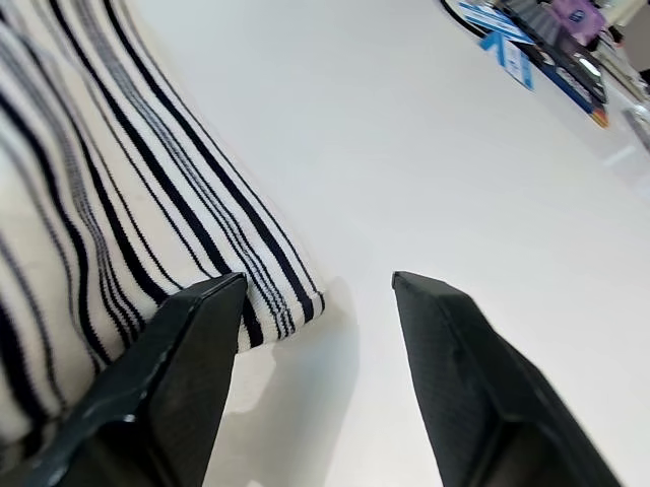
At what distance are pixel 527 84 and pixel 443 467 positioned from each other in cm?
44.3

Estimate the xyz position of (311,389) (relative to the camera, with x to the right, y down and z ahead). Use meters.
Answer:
(-0.004, 0.042, 0.100)

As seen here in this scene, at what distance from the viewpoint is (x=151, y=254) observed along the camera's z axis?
0.304 ft

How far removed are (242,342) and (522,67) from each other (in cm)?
48.1

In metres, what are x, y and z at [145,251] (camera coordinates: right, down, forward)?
(-0.054, -0.003, 0.092)

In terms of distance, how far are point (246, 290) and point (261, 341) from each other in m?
0.017

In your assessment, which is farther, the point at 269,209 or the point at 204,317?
the point at 269,209

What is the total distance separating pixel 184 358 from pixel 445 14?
44.5 cm

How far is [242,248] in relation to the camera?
10.8cm

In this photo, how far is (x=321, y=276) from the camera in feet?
0.381

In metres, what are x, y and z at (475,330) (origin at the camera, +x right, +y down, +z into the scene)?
(0.031, 0.014, 0.063)

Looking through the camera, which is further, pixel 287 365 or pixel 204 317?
pixel 287 365

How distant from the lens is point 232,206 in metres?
0.114

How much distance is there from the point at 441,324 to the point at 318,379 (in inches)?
2.00

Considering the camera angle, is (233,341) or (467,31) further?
(467,31)

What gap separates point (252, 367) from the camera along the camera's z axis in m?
0.095

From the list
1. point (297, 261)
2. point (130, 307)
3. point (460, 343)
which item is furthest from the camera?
point (297, 261)

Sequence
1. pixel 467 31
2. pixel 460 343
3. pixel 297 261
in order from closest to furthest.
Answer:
pixel 460 343
pixel 297 261
pixel 467 31

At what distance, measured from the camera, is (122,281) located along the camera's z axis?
0.084m

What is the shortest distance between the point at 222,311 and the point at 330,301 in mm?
43

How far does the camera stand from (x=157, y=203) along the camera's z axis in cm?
10.2

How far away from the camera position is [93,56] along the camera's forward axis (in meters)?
0.115

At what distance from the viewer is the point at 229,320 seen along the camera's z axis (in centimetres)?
8.6
